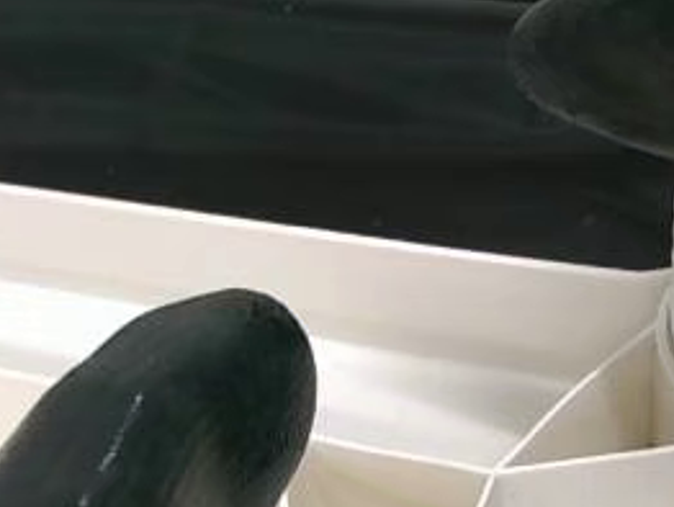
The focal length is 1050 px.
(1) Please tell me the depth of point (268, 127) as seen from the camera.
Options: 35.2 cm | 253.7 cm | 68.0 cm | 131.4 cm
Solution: 35.2 cm
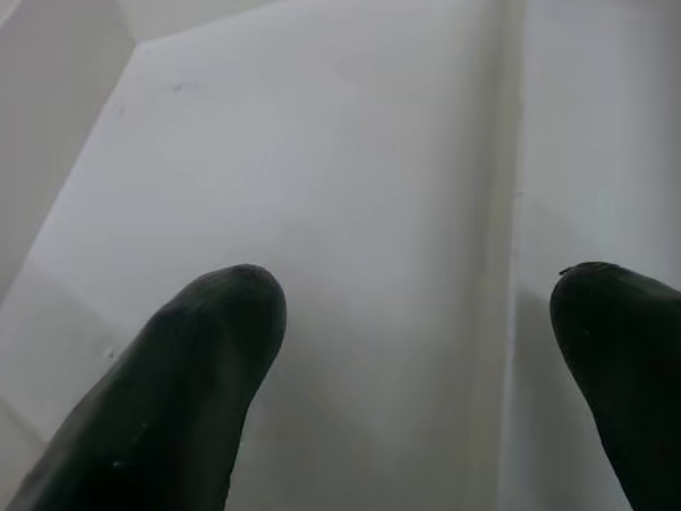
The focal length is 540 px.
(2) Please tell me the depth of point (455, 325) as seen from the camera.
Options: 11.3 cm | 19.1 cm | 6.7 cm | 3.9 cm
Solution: 11.3 cm
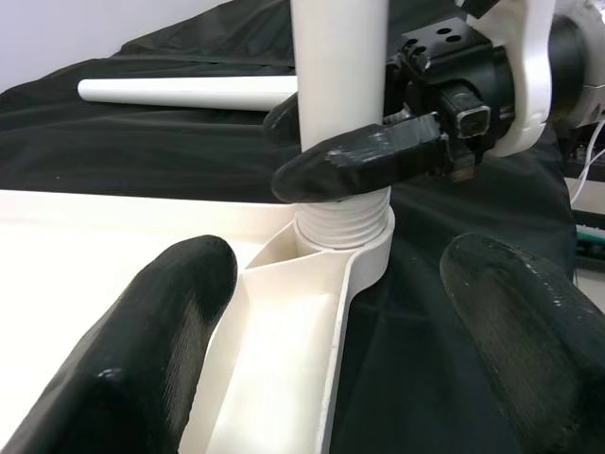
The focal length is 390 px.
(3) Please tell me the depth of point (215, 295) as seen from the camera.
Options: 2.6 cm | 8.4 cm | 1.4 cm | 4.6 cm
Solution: 8.4 cm
